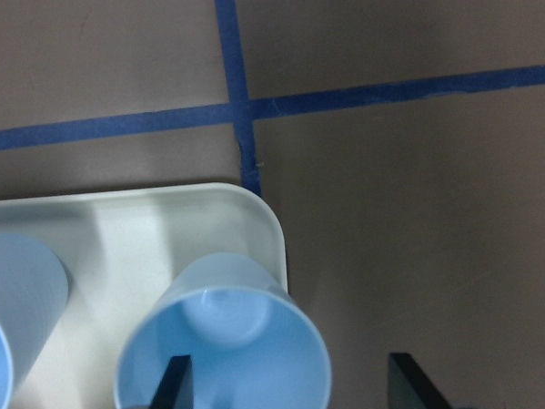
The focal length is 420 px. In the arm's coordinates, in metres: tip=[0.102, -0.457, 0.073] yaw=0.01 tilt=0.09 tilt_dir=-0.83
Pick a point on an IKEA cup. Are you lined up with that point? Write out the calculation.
IKEA cup: pixel (236, 355)
Going straight down, the gripper lands at: (272, 306)
Error right in the image ≈ -0.019 m
Error up in the image ≈ -0.023 m
Image right, in the arm's axes = (cos(yaw), sin(yaw)) = (cos(0.01), sin(0.01)) = (1.000, 0.010)
Image up, in the arm's axes = (-sin(yaw), cos(yaw)) = (-0.010, 1.000)
Move = error right * image right + error up * image up = -0.019 * (1.000, 0.010) + (-0.023) * (-0.010, 1.000) = (-0.019, -0.023) m
Target = tip + move = (0.102, -0.457) + (-0.019, -0.023) = (0.083, -0.480) m
Distance to move = sqrt((-0.019)^2 + (-0.023)^2) = 0.030 m
Lined up (within 0.02 m)? 0.030 >= 0.02, so no
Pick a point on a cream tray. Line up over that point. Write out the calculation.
Cream tray: pixel (236, 219)
Going straight down, the gripper lands at: (272, 306)
Error right in the image ≈ -0.019 m
Error up in the image ≈ 0.047 m
Image right, in the arm's axes = (cos(yaw), sin(yaw)) = (cos(0.01), sin(0.01)) = (1.000, 0.010)
Image up, in the arm's axes = (-sin(yaw), cos(yaw)) = (-0.010, 1.000)
Move = error right * image right + error up * image up = -0.019 * (1.000, 0.010) + 0.047 * (-0.010, 1.000) = (-0.019, 0.047) m
Target = tip + move = (0.102, -0.457) + (-0.019, 0.047) = (0.083, -0.410) m
Distance to move = sqrt((-0.019)^2 + 0.047^2) = 0.051 m
Lined up before the move (within 0.02 m)? 0.051 >= 0.02, so no
